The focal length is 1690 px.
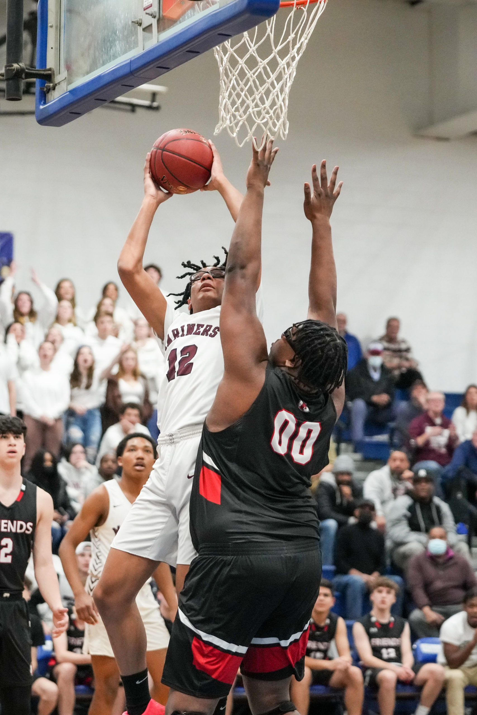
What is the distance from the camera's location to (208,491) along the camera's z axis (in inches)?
257

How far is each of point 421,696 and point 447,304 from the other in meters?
14.4

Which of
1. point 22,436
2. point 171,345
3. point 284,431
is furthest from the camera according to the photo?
point 22,436

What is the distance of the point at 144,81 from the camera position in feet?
25.8

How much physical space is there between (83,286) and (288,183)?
424 cm

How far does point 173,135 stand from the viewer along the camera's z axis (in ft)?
27.3

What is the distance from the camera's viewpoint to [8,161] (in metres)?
25.0

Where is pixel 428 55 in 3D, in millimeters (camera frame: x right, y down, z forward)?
(3320, -5283, 29613)

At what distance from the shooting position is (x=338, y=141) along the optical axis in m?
28.3

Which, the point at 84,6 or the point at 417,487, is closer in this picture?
the point at 84,6

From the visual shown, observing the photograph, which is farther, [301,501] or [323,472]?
[323,472]

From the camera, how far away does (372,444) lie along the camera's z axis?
23.7m

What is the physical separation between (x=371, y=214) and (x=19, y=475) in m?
18.0

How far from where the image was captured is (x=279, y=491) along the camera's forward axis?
6.55 metres

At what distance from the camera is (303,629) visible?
678 cm

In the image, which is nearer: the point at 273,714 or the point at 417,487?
the point at 273,714

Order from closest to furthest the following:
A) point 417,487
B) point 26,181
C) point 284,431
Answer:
point 284,431 → point 417,487 → point 26,181

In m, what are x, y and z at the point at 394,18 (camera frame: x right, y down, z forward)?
(2.70, -5.86, 29.26)

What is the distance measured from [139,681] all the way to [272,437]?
178 cm

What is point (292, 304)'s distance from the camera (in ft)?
90.6

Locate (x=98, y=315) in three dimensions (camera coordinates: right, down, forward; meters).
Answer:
(-1.79, -0.54, 21.69)

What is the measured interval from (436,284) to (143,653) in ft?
71.4

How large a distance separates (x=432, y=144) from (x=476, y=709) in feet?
51.6
